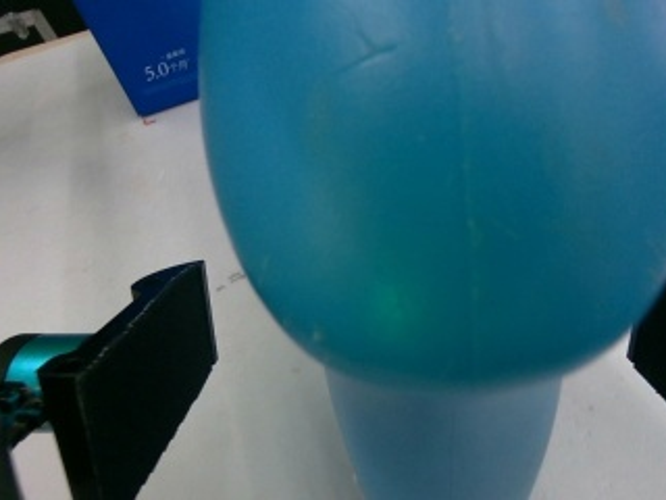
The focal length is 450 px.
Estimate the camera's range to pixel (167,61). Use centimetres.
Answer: ~34.3 cm.
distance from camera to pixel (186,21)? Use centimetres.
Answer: ~32.9 cm.
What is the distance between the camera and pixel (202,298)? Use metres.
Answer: ~0.096 m.
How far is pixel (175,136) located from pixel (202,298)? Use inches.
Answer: ~10.9 in.
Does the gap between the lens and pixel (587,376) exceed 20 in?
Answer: Nope.
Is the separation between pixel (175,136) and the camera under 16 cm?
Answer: Nope.
